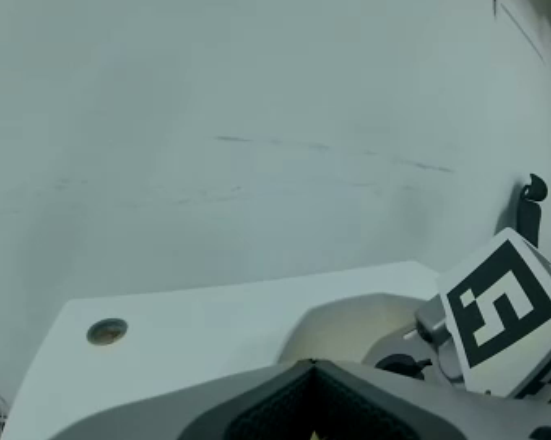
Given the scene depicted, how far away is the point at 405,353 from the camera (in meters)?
0.160

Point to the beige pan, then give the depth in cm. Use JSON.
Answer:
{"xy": [348, 319], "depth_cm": 30.7}

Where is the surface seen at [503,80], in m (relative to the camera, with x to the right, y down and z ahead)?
(1.354, -0.924, 1.049)

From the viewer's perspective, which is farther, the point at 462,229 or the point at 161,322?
the point at 462,229

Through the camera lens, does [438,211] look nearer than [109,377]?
No

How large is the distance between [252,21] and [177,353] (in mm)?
812

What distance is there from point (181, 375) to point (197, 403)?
0.288m

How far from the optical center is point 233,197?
0.698 metres

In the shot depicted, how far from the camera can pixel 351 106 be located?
0.761m

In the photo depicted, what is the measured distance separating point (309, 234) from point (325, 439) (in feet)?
2.379

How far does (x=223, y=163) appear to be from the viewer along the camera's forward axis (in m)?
0.673

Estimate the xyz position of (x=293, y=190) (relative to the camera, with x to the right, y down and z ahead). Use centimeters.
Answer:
(5.4, -9.0, 75.2)

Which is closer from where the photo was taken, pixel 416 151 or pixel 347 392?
pixel 347 392

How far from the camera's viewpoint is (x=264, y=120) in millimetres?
685

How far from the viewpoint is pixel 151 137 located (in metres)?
0.603

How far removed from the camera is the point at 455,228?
43.12 inches

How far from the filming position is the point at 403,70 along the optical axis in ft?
2.627

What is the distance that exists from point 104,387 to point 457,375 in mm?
387
